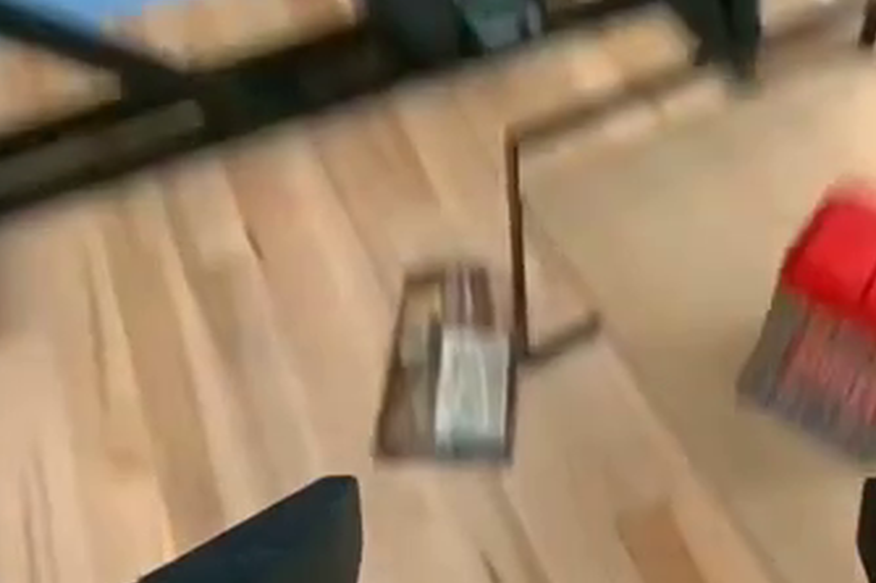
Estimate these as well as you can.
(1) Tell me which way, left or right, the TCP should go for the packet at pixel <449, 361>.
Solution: left
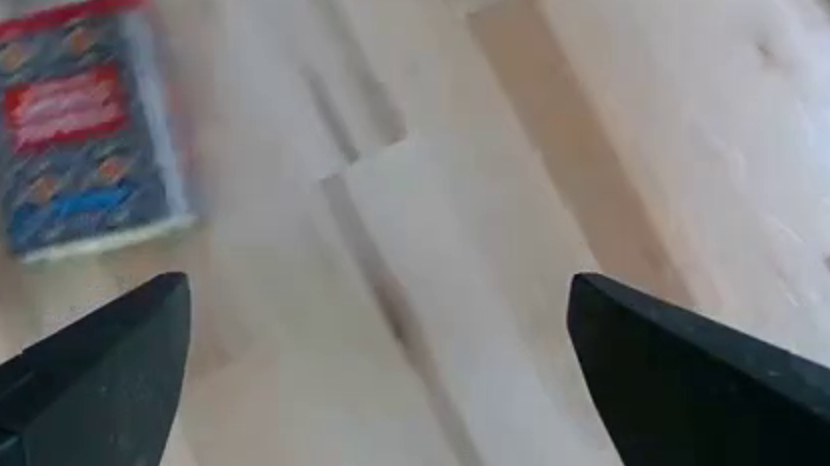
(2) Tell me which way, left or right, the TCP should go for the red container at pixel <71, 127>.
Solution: left
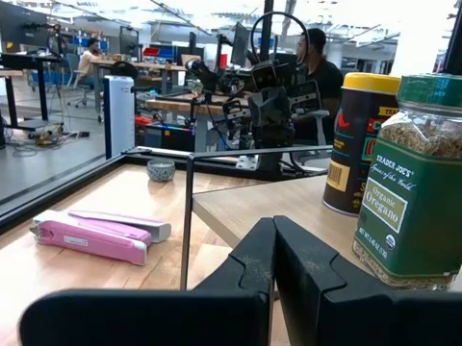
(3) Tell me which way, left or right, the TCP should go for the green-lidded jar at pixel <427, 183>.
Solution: right
